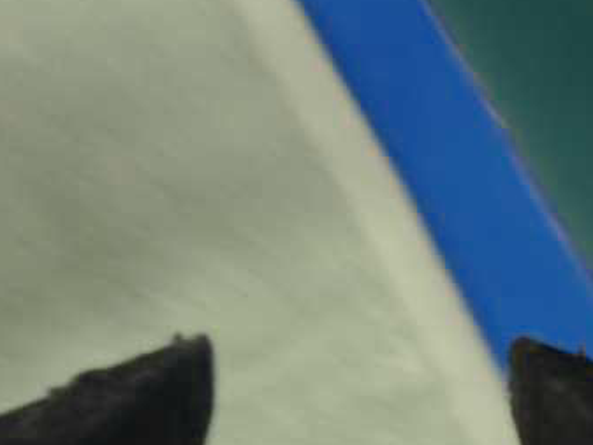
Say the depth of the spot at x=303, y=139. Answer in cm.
35 centimeters
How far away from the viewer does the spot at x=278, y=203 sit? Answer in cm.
34 centimeters
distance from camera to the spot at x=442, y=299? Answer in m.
0.34 meters
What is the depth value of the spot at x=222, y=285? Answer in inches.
13 inches
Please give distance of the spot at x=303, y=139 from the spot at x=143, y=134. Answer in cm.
5 centimeters
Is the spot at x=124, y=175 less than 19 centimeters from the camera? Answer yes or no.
no
